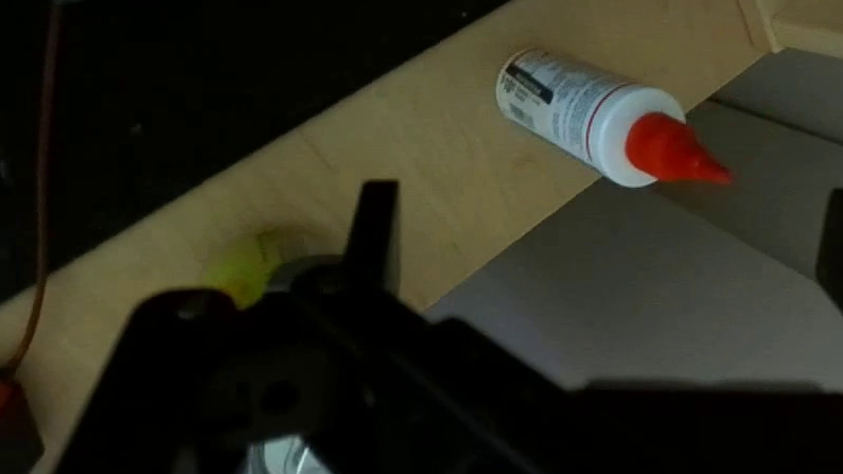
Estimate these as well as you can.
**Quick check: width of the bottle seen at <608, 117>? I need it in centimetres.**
Approximately 3.8cm.

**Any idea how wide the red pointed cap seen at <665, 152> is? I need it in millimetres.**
Approximately 20mm.

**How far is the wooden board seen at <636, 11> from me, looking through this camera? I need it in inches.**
Approximately 16.0in.

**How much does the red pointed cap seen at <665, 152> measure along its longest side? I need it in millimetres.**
Approximately 41mm.

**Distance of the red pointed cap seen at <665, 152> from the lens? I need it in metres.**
Approximately 0.282m.

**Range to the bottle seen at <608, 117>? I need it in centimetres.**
Approximately 29.5cm.

